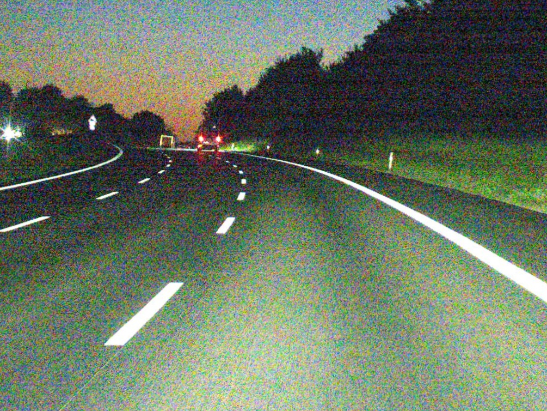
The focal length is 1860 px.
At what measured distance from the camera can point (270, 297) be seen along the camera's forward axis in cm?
1871

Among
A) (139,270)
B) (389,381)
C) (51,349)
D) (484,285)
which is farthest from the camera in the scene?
(139,270)

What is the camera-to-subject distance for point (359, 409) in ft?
35.7

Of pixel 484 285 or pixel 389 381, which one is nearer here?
pixel 389 381

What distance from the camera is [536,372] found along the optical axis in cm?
1267

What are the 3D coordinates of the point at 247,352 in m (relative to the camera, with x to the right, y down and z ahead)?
(-0.19, 1.07, 13.77)

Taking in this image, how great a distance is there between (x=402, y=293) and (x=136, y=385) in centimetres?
742

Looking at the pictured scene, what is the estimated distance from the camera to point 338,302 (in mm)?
18065

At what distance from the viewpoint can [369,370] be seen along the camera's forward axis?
12801 mm

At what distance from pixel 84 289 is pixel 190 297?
134 centimetres

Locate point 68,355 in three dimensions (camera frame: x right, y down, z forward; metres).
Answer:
(-1.51, 1.09, 13.85)

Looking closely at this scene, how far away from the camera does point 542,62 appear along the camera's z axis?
78700 mm

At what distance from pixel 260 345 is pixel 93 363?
1.59 m

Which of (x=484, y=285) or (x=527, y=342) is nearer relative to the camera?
(x=527, y=342)

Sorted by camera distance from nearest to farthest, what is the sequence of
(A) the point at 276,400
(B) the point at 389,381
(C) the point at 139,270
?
(A) the point at 276,400 → (B) the point at 389,381 → (C) the point at 139,270

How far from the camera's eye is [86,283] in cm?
2028

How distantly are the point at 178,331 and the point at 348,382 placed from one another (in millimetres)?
3503

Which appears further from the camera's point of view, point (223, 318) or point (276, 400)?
point (223, 318)

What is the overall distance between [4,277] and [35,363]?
27.5 feet

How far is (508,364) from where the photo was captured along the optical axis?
1309 cm

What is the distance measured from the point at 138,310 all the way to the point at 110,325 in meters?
1.40

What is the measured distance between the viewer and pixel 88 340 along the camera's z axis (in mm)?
14376

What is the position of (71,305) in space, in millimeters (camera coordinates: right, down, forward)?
(-1903, 937, 17738)
